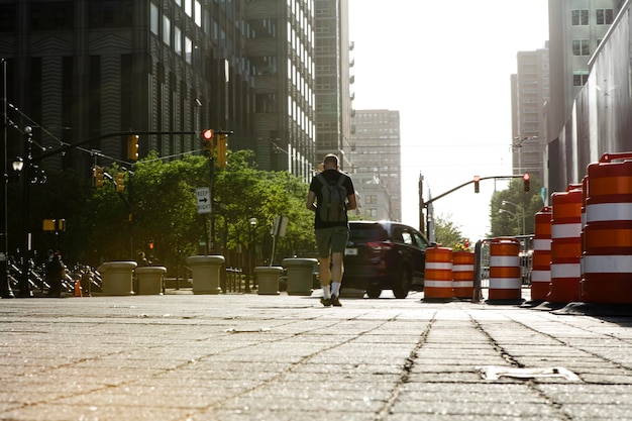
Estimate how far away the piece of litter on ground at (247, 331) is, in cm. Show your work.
Endpoints: (224, 330), (270, 330)
Physical size ~ 30.8 cm
Size in pixels = 270 - 224 = 46 px
Focal length ~ 990 px
Distance = focal length * physical size / size in pixels = 990 * 30.8 / 46 = 662.9 cm
